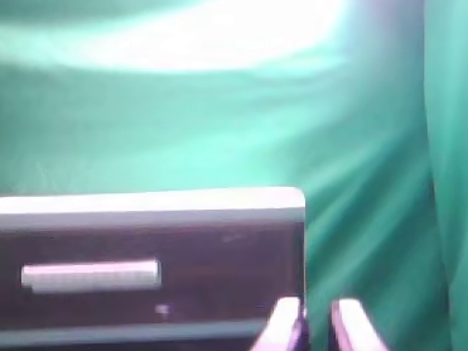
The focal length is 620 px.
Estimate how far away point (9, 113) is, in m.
0.688
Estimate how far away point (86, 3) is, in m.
0.689
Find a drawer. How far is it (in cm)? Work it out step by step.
Pixel: (90, 279)
Endpoints: (106, 229), (109, 325)
Apparent size = sqrt((109 - 106)^2 + (325 - 229)^2) = 96 px
True size ≈ 7.5 cm
Distance from the camera = focal length * true size / apparent size = 620 * 7.5 / 96 = 48.4 cm
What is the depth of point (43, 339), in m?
0.483
